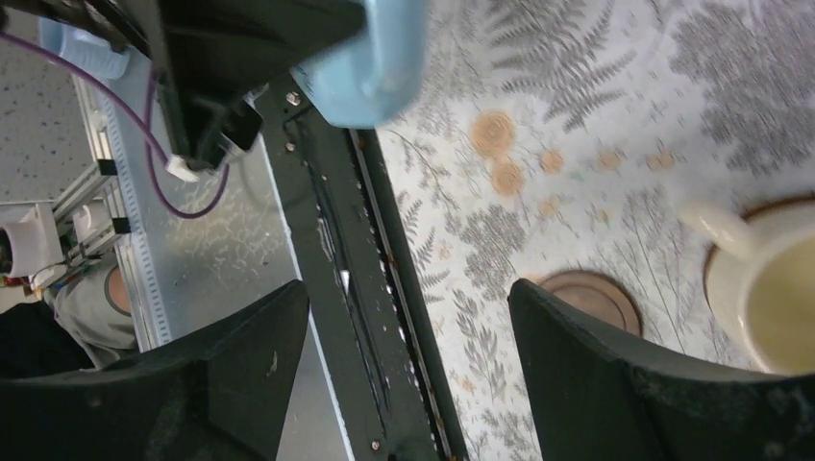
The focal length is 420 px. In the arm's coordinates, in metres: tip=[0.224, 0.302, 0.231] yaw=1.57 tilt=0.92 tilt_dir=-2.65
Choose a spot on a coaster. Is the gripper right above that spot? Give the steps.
Coaster: at (584, 288)
Where the gripper would land: (559, 234)
Error right in the image ≈ 0.022 m
Error up in the image ≈ -0.041 m
Image right, in the arm's axes = (cos(yaw), sin(yaw)) = (cos(1.57), sin(1.57)) = (0.001, 1.000)
Image up, in the arm's axes = (-sin(yaw), cos(yaw)) = (-1.000, 0.001)
Move = error right × image right + error up × image up = 0.022 × (0.001, 1.000) + (-0.041) × (-1.000, 0.001) = (0.041, 0.022) m
Target = tip + move = (0.224, 0.302) + (0.041, 0.022) = (0.265, 0.324) m
Distance to move = √(0.041² + 0.022²) = 0.047 m
Lined up (within 0.02 m)? 0.047 ≥ 0.02, so no
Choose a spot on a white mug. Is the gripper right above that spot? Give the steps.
White mug: at (759, 279)
Where the gripper would land: (559, 234)
Error right in the image ≈ 0.116 m
Error up in the image ≈ -0.009 m
Image right, in the arm's axes = (cos(yaw), sin(yaw)) = (cos(1.57), sin(1.57)) = (0.001, 1.000)
Image up, in the arm's axes = (-sin(yaw), cos(yaw)) = (-1.000, 0.001)
Move = error right × image right + error up × image up = 0.116 × (0.001, 1.000) + (-0.009) × (-1.000, 0.001) = (0.009, 0.116) m
Target = tip + move = (0.224, 0.302) + (0.009, 0.116) = (0.233, 0.418) m
Distance to move = √(0.009² + 0.116²) = 0.116 m
Lined up (within 0.02 m)? 0.116 ≥ 0.02, so no
